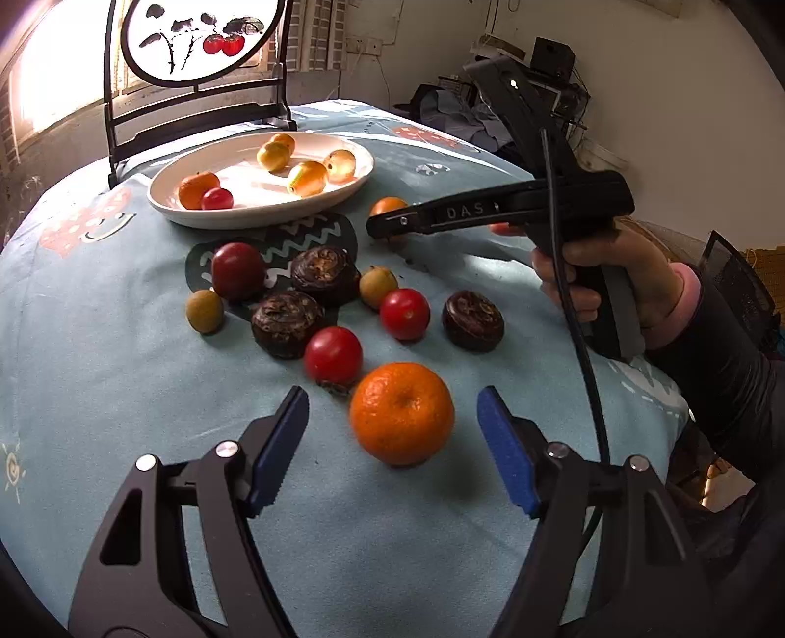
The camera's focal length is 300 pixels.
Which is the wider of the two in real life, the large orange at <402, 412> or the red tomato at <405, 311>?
large orange
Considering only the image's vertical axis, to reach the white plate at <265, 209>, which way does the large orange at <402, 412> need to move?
up
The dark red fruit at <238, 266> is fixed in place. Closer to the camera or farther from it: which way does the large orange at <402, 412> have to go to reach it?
farther
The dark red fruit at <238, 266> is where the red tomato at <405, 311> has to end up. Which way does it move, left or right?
left
